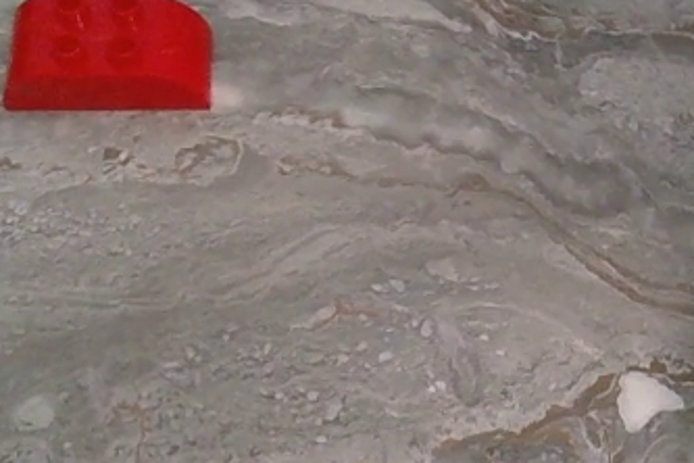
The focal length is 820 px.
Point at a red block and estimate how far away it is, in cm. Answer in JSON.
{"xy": [90, 49], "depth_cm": 25.3}
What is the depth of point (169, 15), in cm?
26.4
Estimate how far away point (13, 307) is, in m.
0.238
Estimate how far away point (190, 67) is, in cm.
26.4
